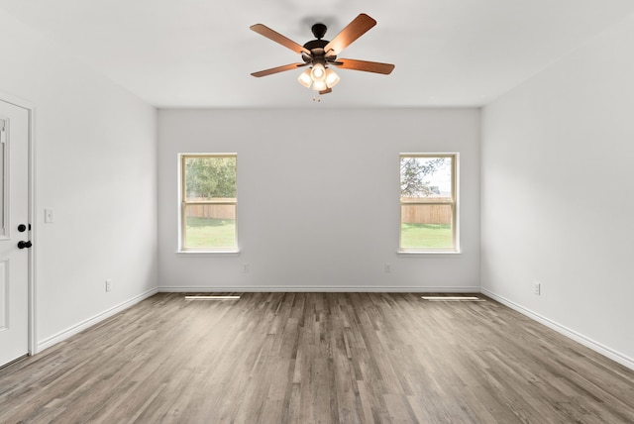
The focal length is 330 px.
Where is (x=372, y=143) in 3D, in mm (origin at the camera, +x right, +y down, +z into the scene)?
(854, -1050, 5066)

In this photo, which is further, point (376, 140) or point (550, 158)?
point (376, 140)

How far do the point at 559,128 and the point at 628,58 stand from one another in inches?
33.9

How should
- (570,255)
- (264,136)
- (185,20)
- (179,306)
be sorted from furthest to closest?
(264,136)
(179,306)
(570,255)
(185,20)

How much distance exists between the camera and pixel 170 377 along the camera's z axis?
2.42 m

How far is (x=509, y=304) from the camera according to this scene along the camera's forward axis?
4305mm

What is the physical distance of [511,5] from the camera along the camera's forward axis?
8.26 feet

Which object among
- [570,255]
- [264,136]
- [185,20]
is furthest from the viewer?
[264,136]

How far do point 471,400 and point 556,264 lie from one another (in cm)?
218

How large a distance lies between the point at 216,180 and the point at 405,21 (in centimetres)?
353

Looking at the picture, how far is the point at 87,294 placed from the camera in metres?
3.55

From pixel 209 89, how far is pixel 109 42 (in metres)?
1.30

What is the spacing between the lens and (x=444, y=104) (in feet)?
15.9

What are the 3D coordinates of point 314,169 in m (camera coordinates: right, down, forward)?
(-0.04, -0.64, 5.07)

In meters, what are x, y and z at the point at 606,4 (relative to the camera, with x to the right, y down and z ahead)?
(2.18, -1.56, 2.50)

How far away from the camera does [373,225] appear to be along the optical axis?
5.05 m

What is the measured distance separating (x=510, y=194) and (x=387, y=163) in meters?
1.70

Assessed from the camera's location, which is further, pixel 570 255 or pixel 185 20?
pixel 570 255

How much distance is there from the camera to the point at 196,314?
3963 millimetres

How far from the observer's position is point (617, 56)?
109 inches

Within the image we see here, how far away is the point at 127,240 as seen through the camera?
14.1 feet

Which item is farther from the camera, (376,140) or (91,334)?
(376,140)

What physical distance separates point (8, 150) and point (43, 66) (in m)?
0.87
